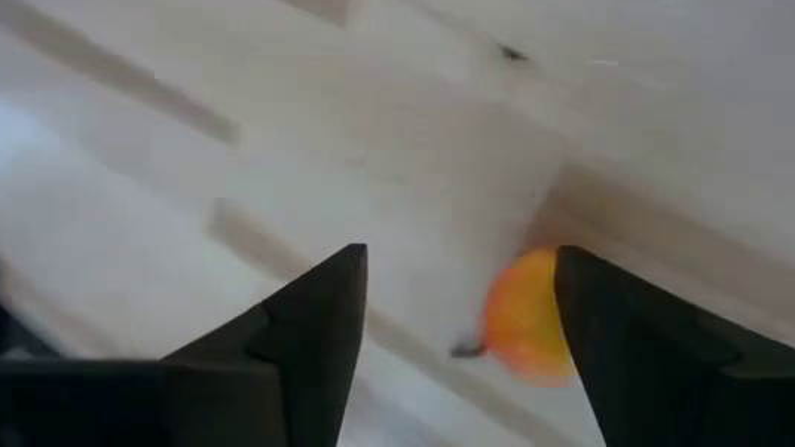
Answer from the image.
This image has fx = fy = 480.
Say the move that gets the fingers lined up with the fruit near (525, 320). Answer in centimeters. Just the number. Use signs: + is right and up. [+1.5, -1.5]
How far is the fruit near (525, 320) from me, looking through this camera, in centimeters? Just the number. 11.4
